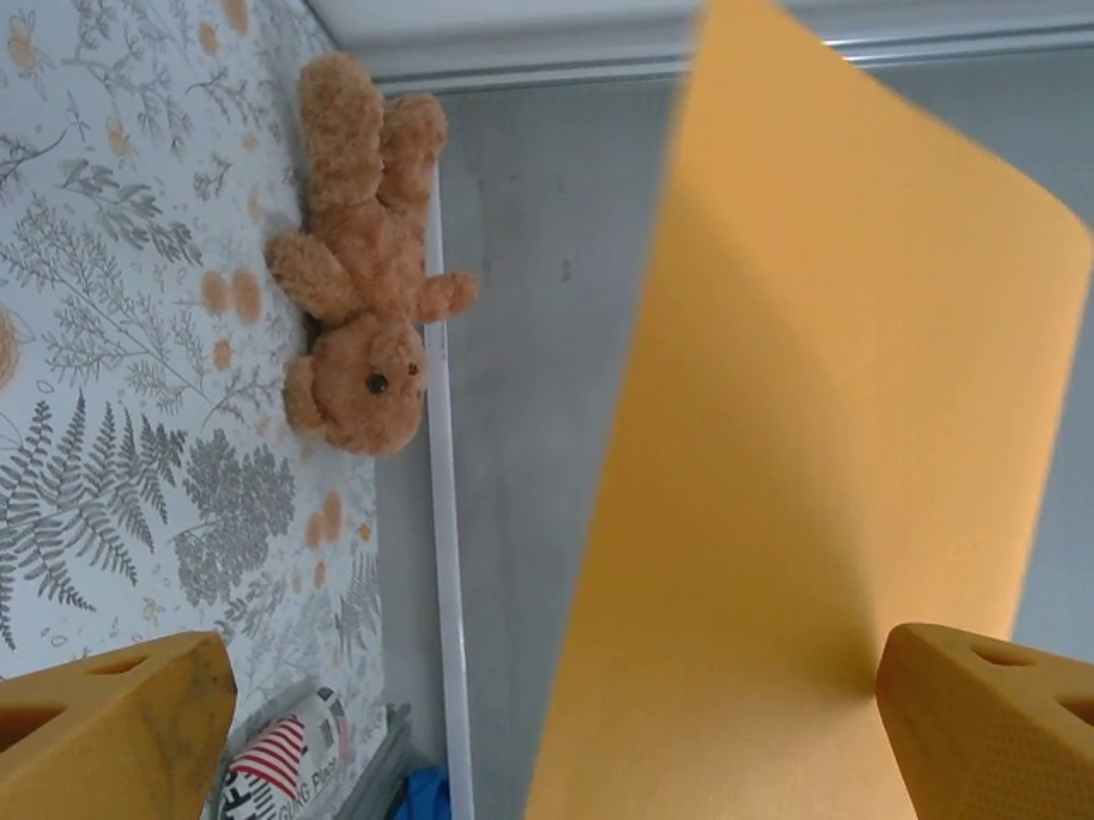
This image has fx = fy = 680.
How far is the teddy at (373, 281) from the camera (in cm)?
53.4
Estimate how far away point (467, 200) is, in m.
0.828
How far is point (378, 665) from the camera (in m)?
0.700
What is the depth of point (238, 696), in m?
0.427
